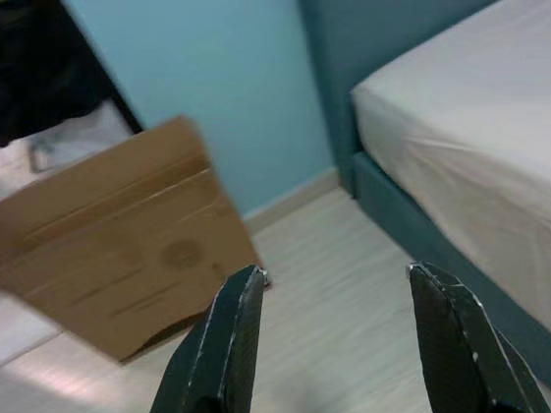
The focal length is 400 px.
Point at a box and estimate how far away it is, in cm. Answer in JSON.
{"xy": [122, 245], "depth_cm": 78.2}
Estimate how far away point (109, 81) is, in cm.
77.1
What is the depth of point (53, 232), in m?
0.893
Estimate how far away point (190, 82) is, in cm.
84.3
